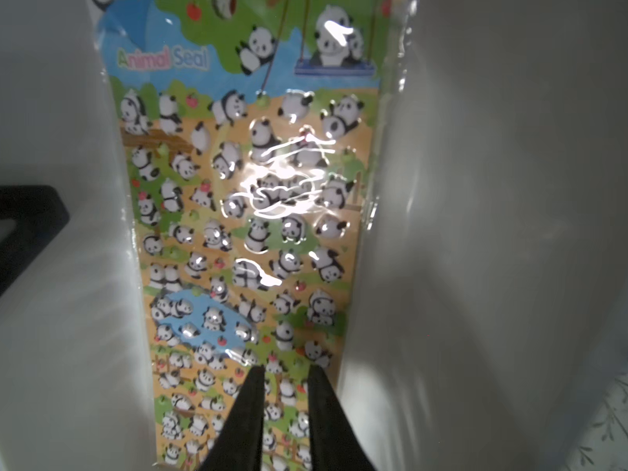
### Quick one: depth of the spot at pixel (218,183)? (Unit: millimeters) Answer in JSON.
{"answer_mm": 86}

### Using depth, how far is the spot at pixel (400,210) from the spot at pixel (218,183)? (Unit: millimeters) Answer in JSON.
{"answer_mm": 60}

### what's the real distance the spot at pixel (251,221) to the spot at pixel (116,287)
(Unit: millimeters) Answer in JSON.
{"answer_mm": 67}

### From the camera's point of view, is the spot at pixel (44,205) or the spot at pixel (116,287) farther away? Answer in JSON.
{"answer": "spot at pixel (116,287)"}

